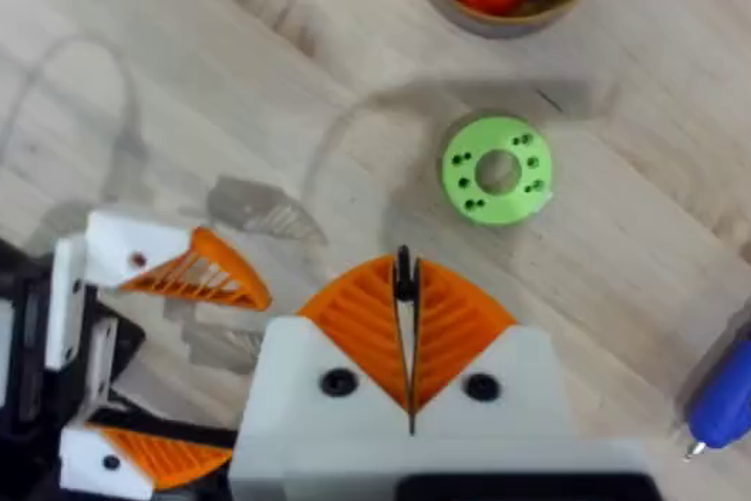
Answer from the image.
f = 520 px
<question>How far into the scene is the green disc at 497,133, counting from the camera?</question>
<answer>41.3 cm</answer>
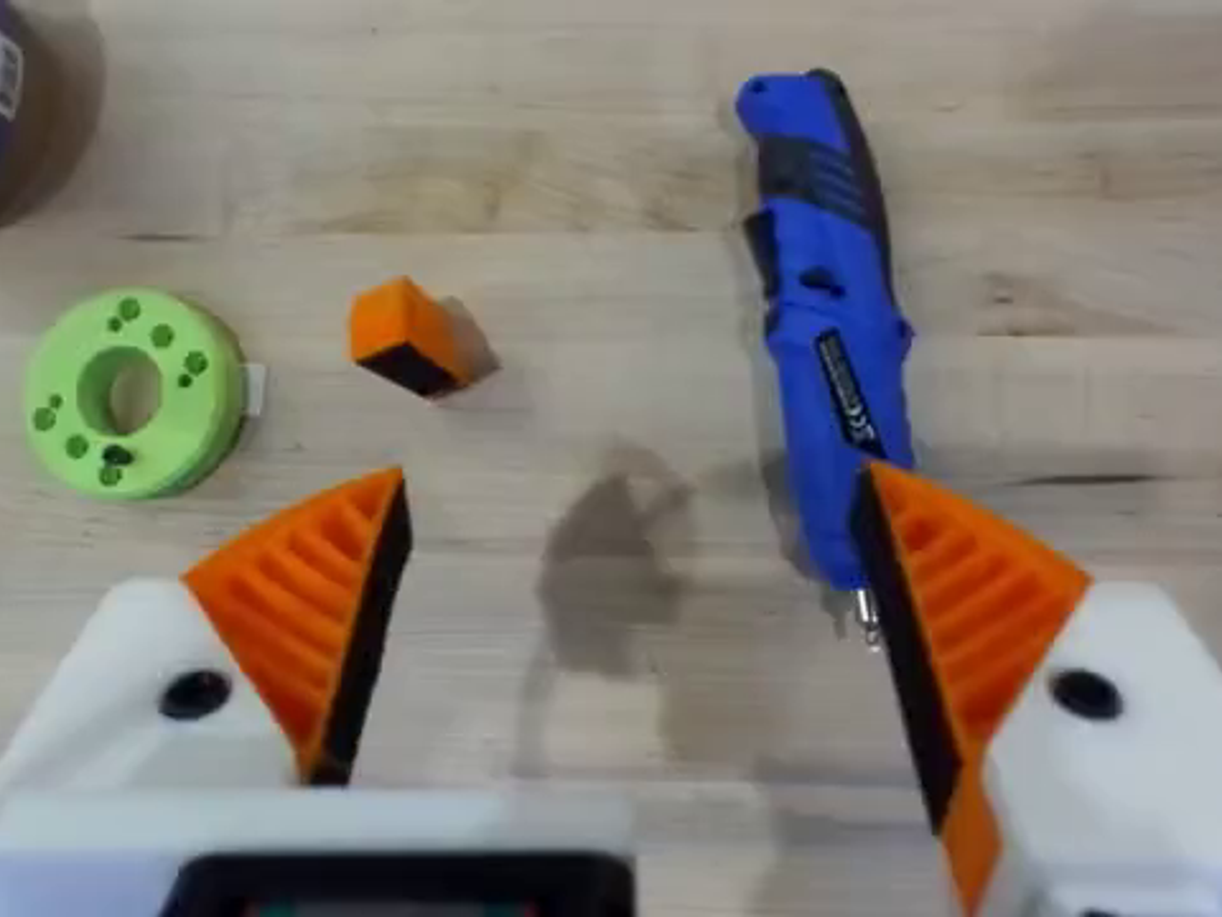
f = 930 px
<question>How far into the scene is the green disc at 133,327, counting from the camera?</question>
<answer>38.8 cm</answer>
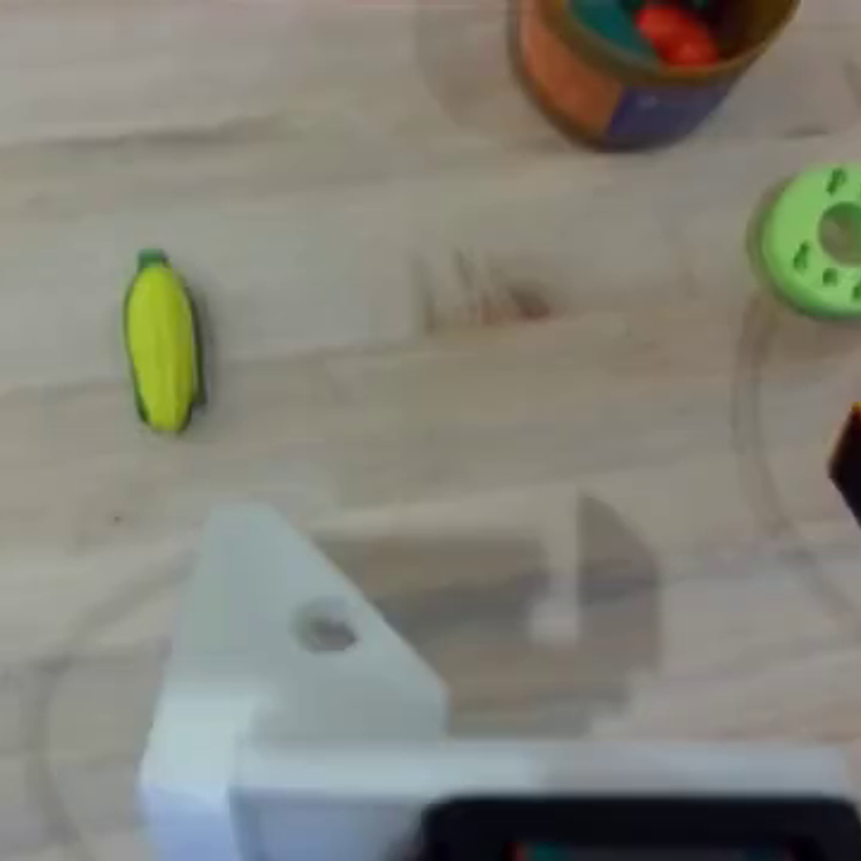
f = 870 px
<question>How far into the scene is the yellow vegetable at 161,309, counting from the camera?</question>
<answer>45.5 cm</answer>
